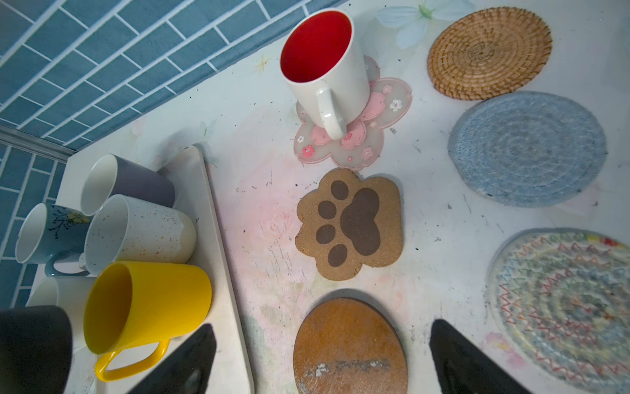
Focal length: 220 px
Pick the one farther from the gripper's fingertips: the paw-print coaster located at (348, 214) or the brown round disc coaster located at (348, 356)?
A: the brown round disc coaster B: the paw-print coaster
B
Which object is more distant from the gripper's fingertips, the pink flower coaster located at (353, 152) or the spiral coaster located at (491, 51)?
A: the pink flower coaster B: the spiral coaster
B
